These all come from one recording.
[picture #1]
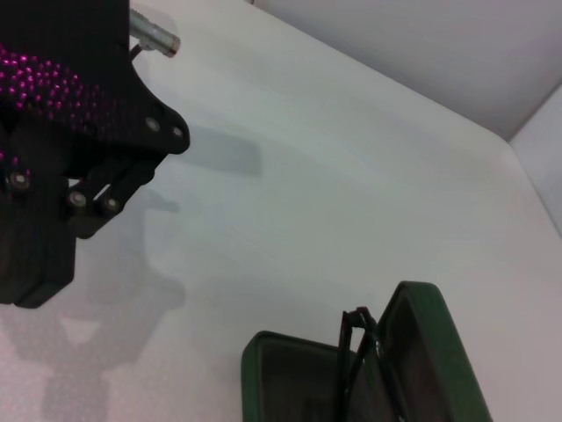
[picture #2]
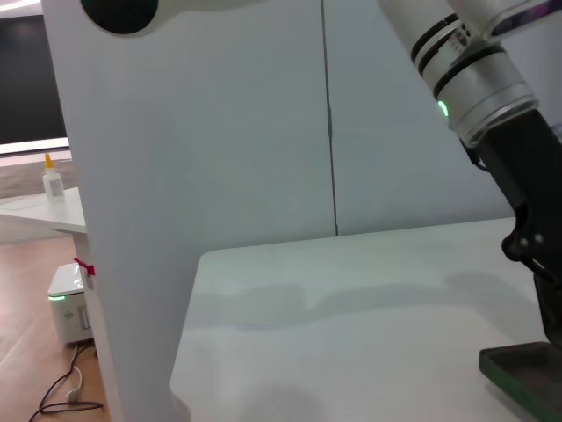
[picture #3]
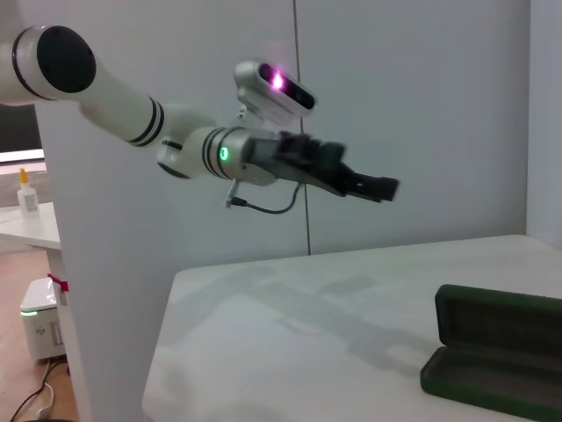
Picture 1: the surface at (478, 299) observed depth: 43.3cm.
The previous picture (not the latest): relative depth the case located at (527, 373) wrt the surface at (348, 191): -40.7cm.
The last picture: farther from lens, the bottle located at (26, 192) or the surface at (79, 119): The bottle located at (26, 192).
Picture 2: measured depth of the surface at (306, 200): 80.5cm.
